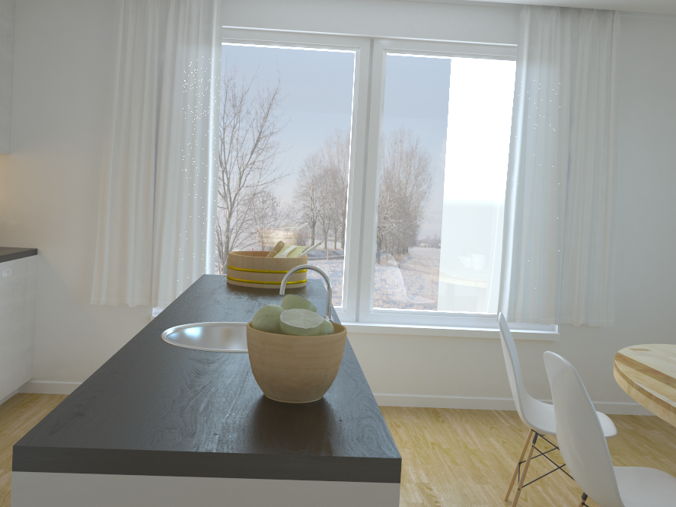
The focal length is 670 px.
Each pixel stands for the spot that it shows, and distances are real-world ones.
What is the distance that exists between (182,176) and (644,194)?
310 centimetres

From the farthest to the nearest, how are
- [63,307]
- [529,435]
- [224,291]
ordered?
[63,307]
[529,435]
[224,291]

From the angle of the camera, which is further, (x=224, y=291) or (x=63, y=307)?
(x=63, y=307)

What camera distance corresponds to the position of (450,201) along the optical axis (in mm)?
4618

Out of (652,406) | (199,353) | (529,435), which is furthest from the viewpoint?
(529,435)

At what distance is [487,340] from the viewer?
4620mm

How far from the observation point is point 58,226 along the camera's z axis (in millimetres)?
4340

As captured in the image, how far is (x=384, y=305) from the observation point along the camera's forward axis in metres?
4.64

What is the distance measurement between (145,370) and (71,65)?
3378mm

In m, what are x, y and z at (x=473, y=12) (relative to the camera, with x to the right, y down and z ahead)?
(0.90, -1.60, 4.44)

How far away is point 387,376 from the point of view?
4586 millimetres

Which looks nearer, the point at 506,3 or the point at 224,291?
the point at 224,291

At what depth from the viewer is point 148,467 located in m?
1.05

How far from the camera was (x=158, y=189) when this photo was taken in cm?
426

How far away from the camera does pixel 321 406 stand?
4.35ft

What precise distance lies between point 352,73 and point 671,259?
99.2 inches

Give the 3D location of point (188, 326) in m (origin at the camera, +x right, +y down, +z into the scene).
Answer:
(-0.45, 0.22, 2.04)

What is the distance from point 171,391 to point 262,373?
20cm

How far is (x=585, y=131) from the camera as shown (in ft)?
14.7

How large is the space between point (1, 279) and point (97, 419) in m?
3.03

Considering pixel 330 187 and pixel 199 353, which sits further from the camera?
pixel 330 187

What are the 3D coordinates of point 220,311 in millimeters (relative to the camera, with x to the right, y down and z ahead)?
(-407, 201, 2329)

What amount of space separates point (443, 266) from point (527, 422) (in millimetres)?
1971
